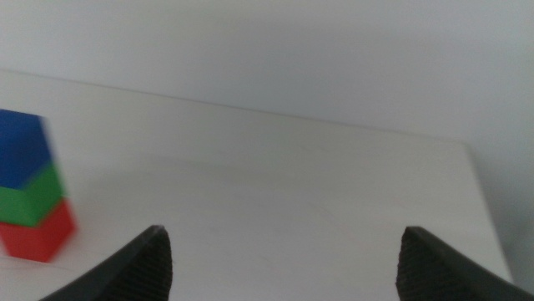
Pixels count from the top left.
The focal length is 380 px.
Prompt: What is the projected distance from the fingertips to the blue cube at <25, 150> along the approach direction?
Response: 20.9 centimetres

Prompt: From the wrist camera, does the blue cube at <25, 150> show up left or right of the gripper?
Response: left

